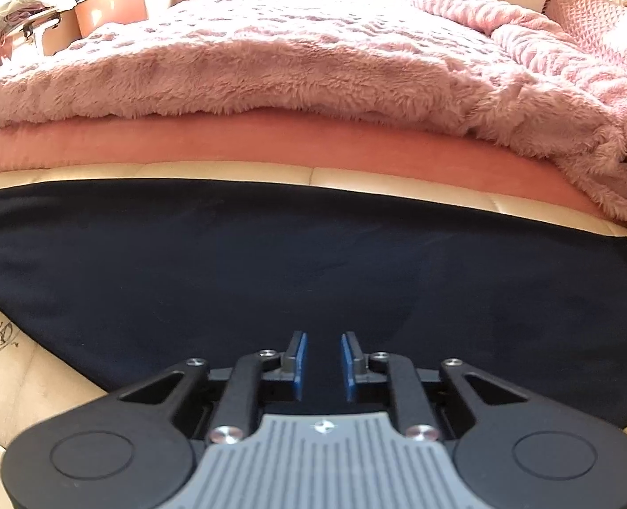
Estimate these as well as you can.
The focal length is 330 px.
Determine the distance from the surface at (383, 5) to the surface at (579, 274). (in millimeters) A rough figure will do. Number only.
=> 1415
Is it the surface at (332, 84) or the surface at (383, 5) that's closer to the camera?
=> surface at (332, 84)
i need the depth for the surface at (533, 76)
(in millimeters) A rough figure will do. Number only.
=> 326
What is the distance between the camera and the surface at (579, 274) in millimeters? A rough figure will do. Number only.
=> 233
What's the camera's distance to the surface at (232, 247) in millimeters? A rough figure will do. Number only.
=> 244
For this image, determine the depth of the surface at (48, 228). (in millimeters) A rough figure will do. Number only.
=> 254
